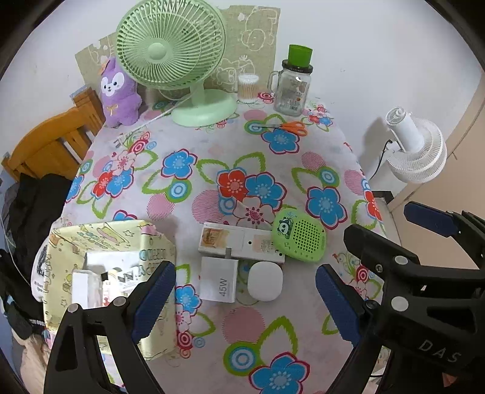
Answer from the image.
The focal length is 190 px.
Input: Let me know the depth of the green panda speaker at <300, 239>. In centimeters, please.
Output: It's 25.7 cm away.
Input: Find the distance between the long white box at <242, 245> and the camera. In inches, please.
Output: Maybe 10.0 in.
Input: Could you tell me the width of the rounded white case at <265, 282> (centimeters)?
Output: 4.8 cm wide.
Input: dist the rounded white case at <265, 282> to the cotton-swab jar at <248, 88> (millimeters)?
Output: ~449 mm
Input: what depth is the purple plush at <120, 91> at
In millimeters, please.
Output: It's about 331 mm away.
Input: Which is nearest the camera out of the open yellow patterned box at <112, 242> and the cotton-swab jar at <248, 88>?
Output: The open yellow patterned box is in front.
